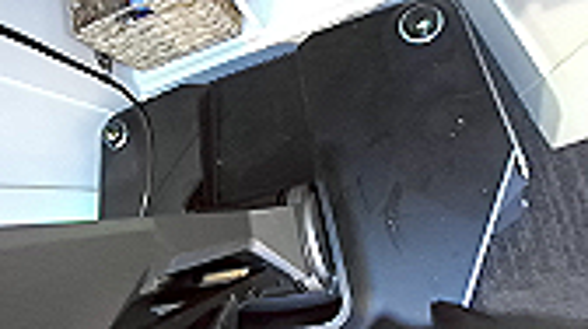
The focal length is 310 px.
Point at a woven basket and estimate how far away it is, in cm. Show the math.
Pixel: (145, 33)
Edge pixels: (78, 35), (232, 35)
Size in pixels = 232 − 78 = 154 px
Physical size ≈ 32.5 cm
Depth = focal length × physical size / size in pixels = 310 × 32.5 / 154 = 65.4 cm
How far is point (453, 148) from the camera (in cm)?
37.5
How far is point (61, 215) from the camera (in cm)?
58.1
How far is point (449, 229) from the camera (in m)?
0.358
